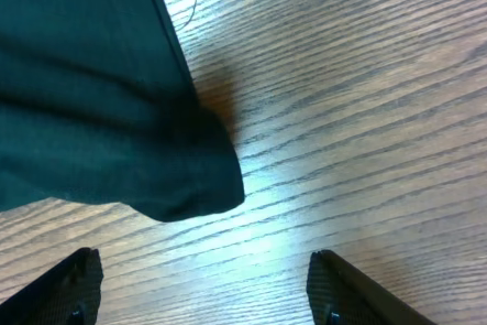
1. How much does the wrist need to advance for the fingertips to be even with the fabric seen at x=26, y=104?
9.2 centimetres
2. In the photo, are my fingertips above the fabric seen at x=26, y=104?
no
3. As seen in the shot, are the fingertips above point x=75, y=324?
yes
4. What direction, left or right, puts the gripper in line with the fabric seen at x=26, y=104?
left
